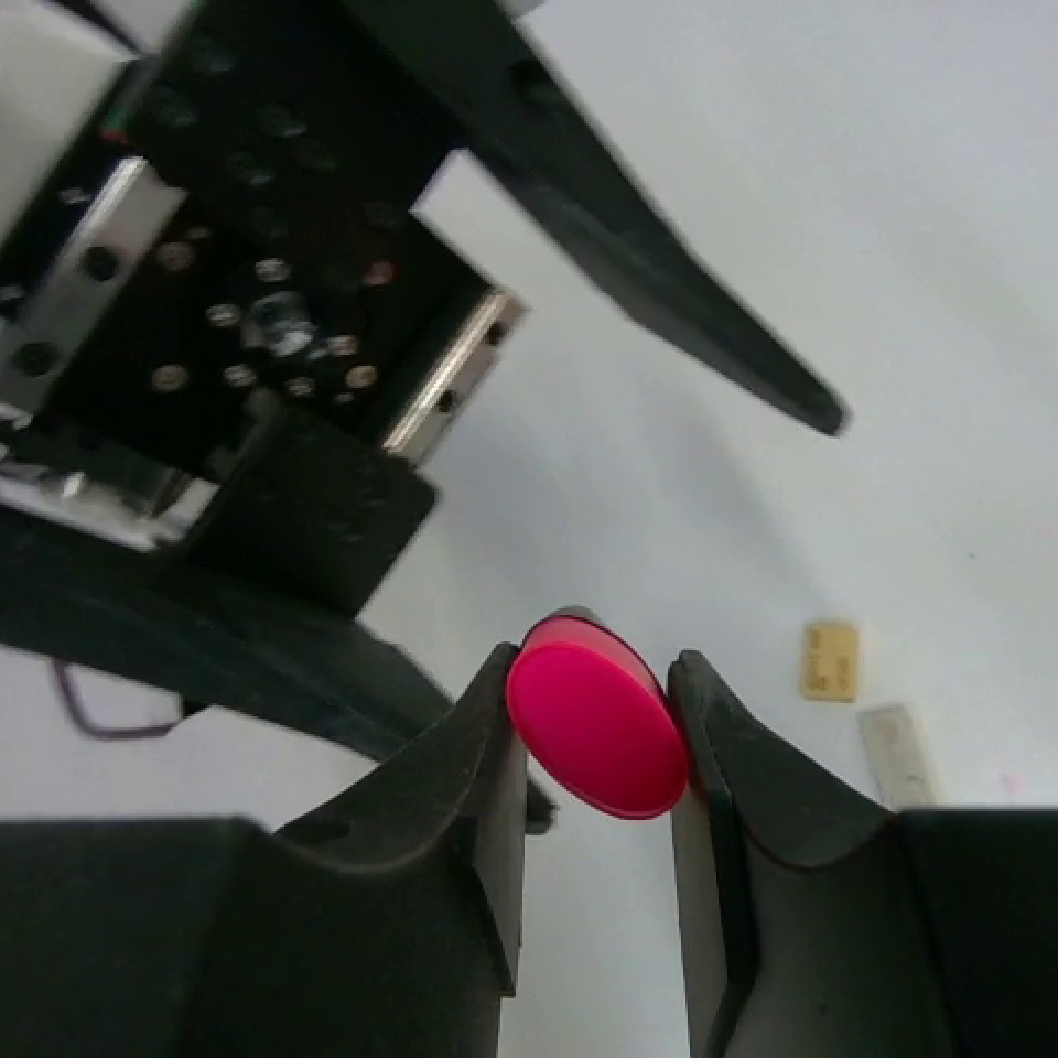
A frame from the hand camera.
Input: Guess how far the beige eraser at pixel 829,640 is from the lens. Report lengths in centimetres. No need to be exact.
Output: 38 cm.
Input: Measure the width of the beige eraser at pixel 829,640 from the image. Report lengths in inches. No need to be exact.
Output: 1 in.
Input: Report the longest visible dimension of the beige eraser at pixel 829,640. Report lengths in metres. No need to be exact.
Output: 0.03 m.
